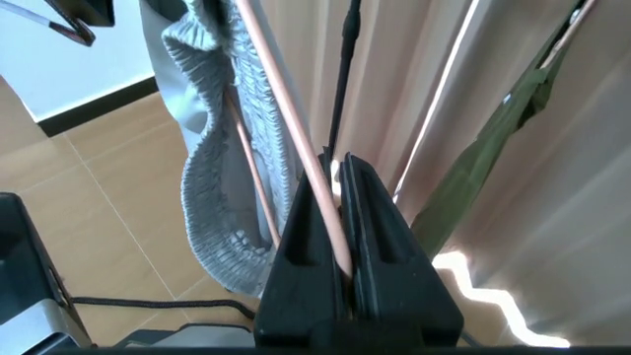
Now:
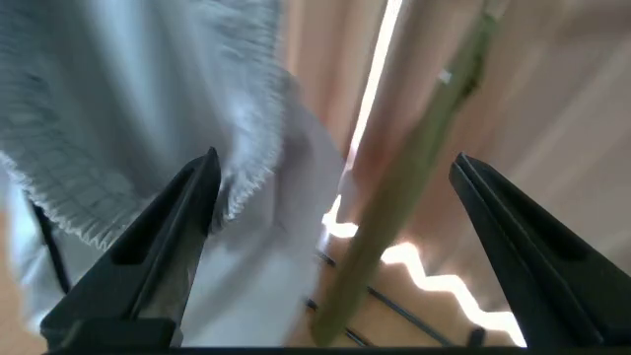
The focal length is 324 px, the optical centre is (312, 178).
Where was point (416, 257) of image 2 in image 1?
[464, 266]
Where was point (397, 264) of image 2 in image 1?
[445, 270]
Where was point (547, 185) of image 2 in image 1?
[613, 211]
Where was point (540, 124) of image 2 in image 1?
[610, 148]
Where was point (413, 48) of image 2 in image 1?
[481, 65]
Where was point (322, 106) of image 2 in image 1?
[386, 111]
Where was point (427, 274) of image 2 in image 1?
[474, 285]
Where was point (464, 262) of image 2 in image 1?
[515, 279]
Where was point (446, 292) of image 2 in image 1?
[491, 303]
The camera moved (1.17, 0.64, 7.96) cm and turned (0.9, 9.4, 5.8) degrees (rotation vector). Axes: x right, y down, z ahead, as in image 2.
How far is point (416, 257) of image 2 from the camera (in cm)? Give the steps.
Match in image 1: (464, 266)
Lens distortion: small
With the camera's turn undone = (464, 266) rotated by (-0.9, -9.4, -5.8) degrees = (411, 254)
Disparity in x = 411 - 416 = -5 px, too small to triangulate
Depth ~ 114.7 cm
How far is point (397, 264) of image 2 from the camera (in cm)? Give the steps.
Match in image 1: (445, 270)
Lens distortion: small
With the camera's turn undone = (445, 270) rotated by (-0.9, -9.4, -5.8) degrees = (395, 260)
Disparity in y = 260 - 264 = -4 px, too small to triangulate
Depth ~ 113.0 cm
